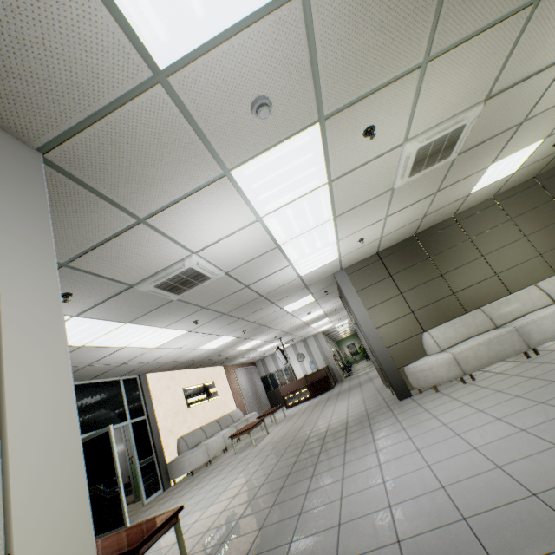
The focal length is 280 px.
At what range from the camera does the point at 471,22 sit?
2.27 m

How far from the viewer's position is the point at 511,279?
621cm

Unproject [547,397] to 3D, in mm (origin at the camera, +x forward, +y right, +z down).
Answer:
(3266, 3179, 1413)

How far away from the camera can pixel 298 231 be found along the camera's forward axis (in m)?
4.38

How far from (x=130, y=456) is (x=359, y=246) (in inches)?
348

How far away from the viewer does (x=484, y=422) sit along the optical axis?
3336 millimetres

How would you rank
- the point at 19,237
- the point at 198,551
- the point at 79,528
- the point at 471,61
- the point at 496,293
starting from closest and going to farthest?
the point at 79,528 < the point at 19,237 < the point at 471,61 < the point at 198,551 < the point at 496,293

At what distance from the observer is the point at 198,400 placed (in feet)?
36.1

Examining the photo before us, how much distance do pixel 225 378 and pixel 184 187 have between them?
13092mm

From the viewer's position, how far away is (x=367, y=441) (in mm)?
4465

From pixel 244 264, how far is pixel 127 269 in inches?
69.9

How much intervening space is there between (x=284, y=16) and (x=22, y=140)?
1.82 meters

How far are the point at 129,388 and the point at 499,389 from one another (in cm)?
892

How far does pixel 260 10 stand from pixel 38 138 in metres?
1.60

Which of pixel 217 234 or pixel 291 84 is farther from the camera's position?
pixel 217 234

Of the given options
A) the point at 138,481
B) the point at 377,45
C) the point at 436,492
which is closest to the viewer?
the point at 377,45

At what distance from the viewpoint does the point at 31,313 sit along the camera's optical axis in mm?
1331

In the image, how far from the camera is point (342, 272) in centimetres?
718

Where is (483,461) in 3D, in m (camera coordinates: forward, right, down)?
(2.57, 1.90, 1.70)

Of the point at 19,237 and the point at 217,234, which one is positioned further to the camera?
the point at 217,234

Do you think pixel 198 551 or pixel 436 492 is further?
pixel 198 551

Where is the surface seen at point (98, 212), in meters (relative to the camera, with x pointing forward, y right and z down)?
(2.49, -1.61, -0.59)

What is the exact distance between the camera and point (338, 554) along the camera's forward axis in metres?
2.19
